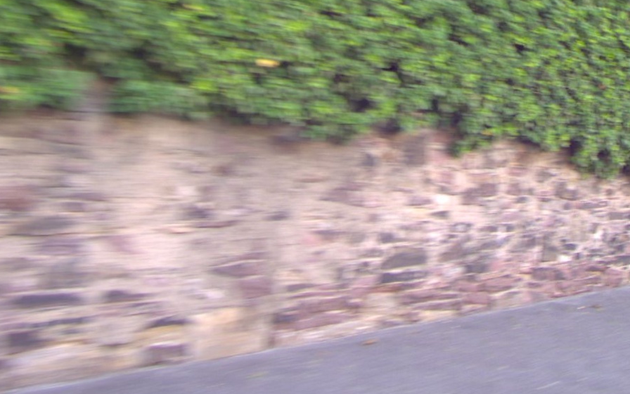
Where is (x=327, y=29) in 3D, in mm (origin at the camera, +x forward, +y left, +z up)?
(4911, -93, 1137)

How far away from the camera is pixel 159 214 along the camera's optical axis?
4.54 meters

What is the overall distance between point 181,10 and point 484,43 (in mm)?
2630

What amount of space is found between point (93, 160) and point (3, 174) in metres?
0.48

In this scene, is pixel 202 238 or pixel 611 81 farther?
pixel 611 81

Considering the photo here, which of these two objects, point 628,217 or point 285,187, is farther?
point 628,217

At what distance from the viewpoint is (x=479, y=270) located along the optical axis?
6.29 meters

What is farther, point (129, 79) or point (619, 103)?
point (619, 103)

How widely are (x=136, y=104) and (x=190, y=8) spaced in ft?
2.18

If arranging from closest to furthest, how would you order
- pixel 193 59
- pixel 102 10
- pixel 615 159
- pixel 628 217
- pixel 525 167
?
pixel 102 10
pixel 193 59
pixel 525 167
pixel 615 159
pixel 628 217

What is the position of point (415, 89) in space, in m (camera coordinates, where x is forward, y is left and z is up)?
(5.37, -0.79, 0.81)

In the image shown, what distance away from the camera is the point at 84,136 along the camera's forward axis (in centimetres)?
427

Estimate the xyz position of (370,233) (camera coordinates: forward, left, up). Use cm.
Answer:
(550, -45, -27)

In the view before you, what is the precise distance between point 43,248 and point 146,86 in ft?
3.50

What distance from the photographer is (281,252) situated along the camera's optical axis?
5075 mm

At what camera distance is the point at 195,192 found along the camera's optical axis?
4.68 m

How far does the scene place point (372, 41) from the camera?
5.12 metres

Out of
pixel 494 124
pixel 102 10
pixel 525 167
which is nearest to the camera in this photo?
pixel 102 10

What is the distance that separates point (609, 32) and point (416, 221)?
287cm

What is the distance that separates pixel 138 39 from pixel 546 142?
397 centimetres

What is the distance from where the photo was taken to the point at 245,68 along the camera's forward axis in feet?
15.7

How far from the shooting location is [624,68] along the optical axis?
6.87 m

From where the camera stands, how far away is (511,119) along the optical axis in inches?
243
